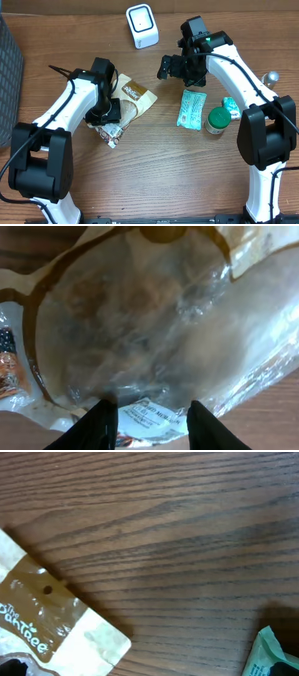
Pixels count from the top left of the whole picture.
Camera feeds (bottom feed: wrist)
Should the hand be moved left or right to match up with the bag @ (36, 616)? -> Left.
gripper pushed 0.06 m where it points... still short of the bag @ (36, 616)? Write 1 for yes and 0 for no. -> 1
